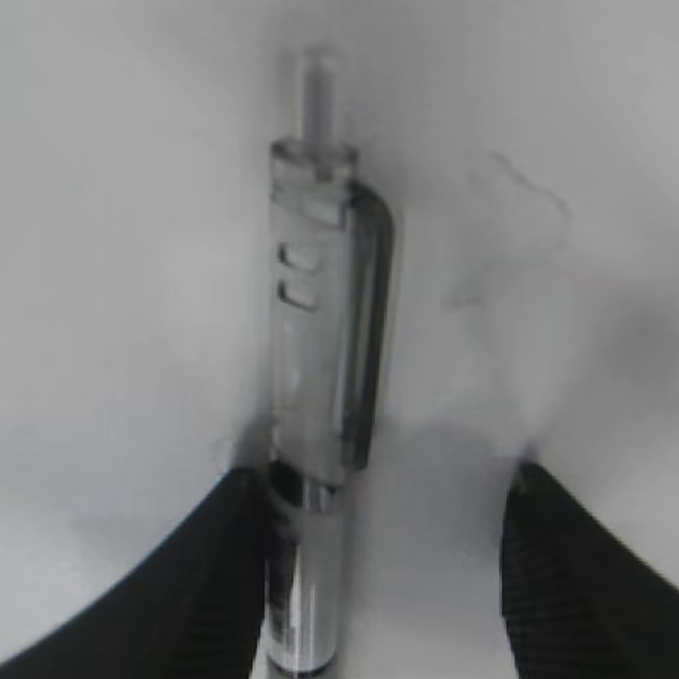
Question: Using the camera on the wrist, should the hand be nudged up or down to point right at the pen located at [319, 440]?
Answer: up

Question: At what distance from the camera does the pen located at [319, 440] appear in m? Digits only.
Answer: 0.10

